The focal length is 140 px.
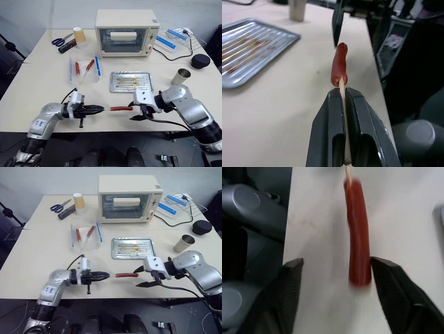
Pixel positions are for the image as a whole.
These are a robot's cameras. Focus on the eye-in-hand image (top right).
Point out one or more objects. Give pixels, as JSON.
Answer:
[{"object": "thin pale wooden skewer", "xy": [343, 95]}]

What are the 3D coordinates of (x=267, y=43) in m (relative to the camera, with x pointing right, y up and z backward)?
(-0.137, 0.087, -0.287)

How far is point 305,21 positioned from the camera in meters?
0.471

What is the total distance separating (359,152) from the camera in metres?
0.061

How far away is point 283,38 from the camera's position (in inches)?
12.65

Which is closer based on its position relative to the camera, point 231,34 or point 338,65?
point 338,65

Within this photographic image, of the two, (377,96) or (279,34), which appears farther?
(279,34)

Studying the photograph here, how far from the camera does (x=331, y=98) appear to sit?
76 mm

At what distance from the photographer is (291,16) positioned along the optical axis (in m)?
0.452

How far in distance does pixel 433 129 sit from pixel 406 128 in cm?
5.7

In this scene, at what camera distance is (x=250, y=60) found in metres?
0.230

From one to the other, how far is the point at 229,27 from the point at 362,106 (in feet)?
1.198

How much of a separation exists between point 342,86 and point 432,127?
32.0 cm

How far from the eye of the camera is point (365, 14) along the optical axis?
19.7cm

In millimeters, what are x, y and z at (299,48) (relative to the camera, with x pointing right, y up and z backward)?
(-74, 83, -311)

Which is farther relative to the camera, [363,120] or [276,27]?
[276,27]

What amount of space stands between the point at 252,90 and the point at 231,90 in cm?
2.5

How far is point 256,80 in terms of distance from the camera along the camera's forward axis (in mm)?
203
